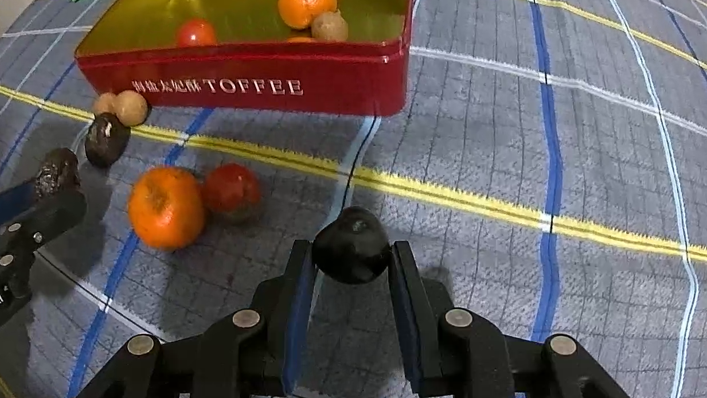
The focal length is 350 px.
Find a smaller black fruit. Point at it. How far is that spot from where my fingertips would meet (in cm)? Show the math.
Where the fingertips would meet: at (353, 258), depth ≈ 12.9 cm
Smaller black fruit: at (351, 252), depth ≈ 11.1 cm
Ahead = object depth - fingertip depth = 11.1 - 12.9 = -1.8 cm
Right of the fingertips ≈ -0.1 cm
Down from the fingertips ≈ -0.7 cm
Straight-line distance = sqrt(ahead^2 + right^2 + down^2) = sqrt((-1.8)^2 + (-0.1)^2 + (-0.7)^2) = 1.9 cm
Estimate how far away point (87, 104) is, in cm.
23.2
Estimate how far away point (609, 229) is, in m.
0.149
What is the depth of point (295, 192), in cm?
17.5
